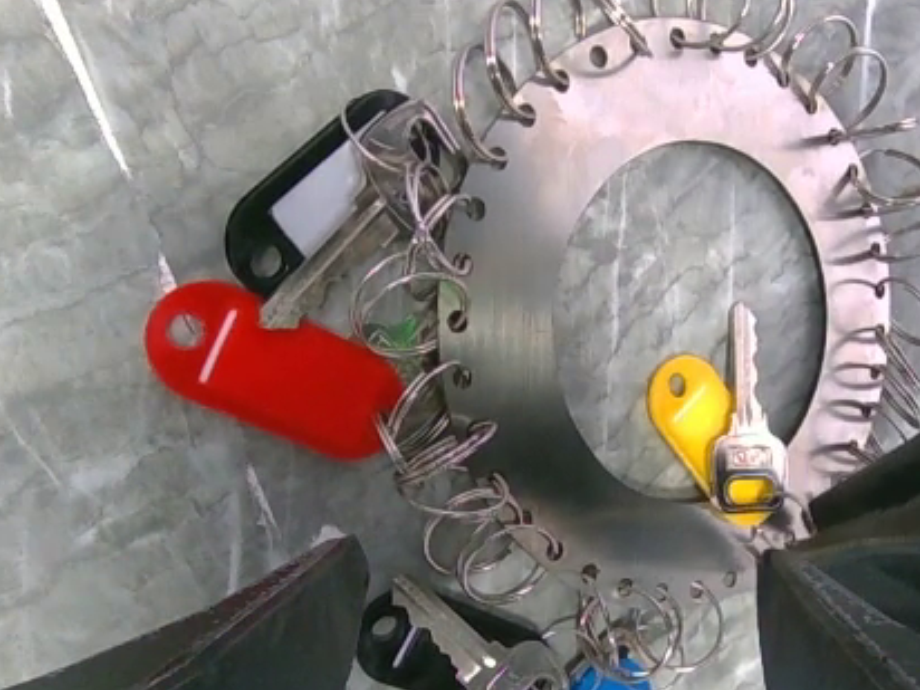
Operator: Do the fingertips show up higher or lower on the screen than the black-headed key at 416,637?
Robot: In the camera image, the fingertips appear higher than the black-headed key at 416,637.
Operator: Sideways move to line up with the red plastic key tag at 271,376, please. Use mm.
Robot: Approximately 53 mm left.
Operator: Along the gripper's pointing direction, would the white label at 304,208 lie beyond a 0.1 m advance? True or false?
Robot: False
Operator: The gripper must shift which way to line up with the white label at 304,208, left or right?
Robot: From what I can see, left.
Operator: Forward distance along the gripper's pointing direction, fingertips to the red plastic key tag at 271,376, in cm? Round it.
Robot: 3 cm in the pointing direction.
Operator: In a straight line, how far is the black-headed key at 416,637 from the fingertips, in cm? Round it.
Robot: That's about 5 cm.
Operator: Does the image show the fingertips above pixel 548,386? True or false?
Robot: False.
